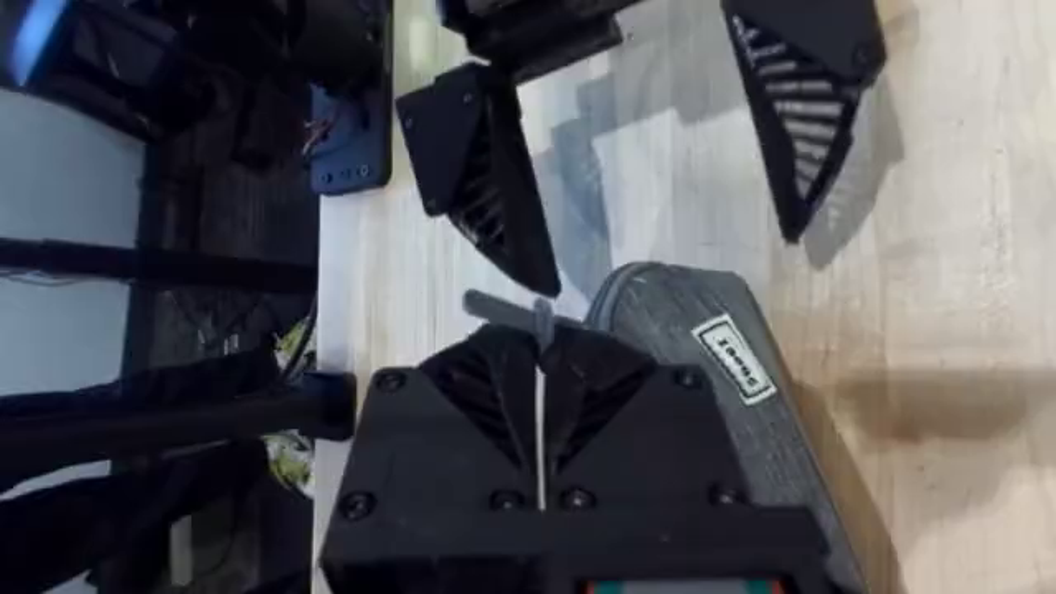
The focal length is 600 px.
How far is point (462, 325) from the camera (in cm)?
37.3
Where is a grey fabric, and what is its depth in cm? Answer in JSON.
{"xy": [657, 299], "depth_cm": 23.7}
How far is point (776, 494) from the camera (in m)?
0.22
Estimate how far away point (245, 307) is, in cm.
184.2
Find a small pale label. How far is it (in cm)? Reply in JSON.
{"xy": [716, 332], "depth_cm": 23.9}
